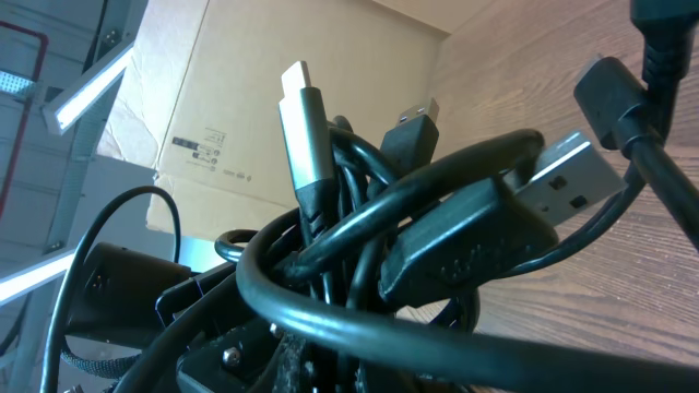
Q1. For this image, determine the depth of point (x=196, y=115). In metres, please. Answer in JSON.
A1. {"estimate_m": 0.98}

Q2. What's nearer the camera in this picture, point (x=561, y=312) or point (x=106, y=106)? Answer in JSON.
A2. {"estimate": "point (x=561, y=312)"}

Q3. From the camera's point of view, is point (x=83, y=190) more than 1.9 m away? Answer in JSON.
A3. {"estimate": true}

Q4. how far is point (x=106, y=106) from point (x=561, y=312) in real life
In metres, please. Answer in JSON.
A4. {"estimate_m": 3.99}

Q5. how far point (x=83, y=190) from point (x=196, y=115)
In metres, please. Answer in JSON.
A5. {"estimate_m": 3.18}

